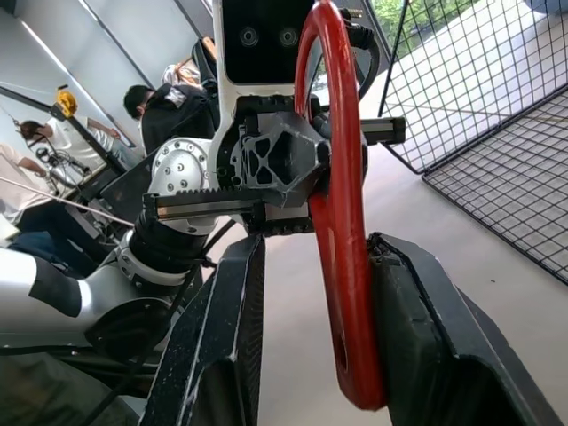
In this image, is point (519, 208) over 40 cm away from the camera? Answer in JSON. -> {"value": false}
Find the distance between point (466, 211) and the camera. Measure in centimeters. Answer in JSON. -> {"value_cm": 28.6}
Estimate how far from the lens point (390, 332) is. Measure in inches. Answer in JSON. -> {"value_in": 2.6}
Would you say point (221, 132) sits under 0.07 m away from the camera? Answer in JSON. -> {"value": false}
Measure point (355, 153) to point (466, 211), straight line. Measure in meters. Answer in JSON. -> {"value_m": 0.255}
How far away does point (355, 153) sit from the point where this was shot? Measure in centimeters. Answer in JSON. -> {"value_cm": 7.1}
